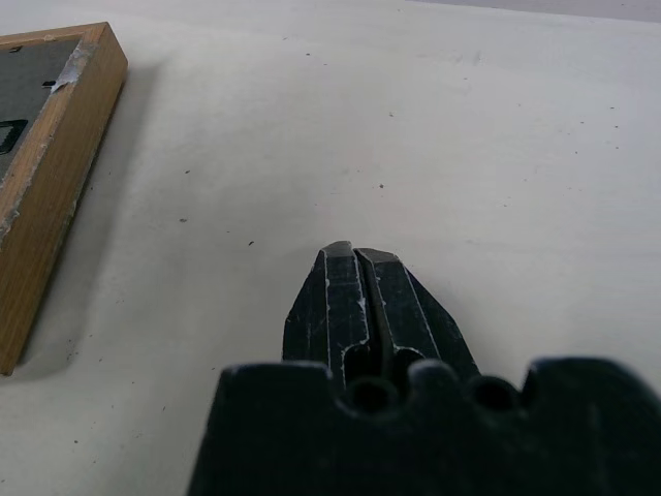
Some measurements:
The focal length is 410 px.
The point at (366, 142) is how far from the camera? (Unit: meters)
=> 0.153 meters from the camera.
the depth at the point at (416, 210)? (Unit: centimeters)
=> 13.0 centimeters.
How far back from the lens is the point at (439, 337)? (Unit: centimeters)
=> Maybe 6.7 centimeters.
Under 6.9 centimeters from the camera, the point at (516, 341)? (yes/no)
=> No
